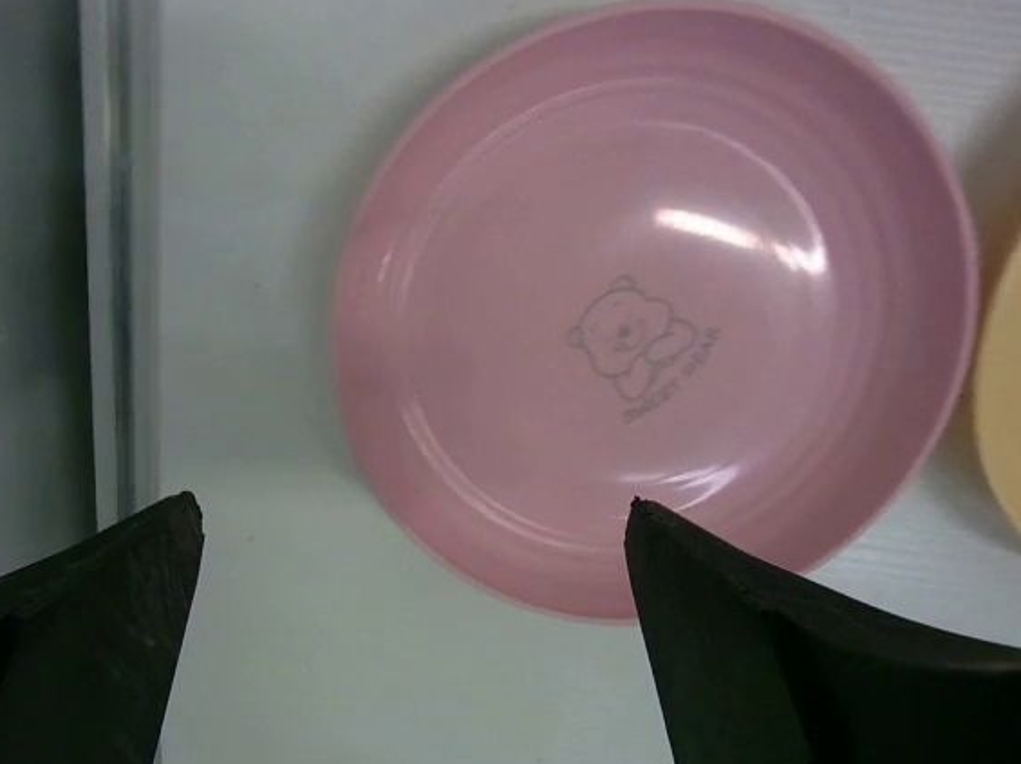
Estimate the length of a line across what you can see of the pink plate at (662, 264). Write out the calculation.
Real size ≈ 19.5 cm
Opposite edges: (340, 392), (968, 216)
Apparent size = √((968 - 340)² + (392 - 216)²) = 652 px
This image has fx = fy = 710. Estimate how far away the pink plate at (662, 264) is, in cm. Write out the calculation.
Depth = focal length · real size / apparent size = 710 · 19.5 / 652 = 21.2 cm
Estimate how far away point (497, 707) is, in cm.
30.4
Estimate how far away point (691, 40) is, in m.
0.20
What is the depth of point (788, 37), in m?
0.19
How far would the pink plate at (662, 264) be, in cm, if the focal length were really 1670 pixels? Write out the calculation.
Depth = focal length · real size / apparent size = 1670 · 19.5 / 652 = 49.9 cm
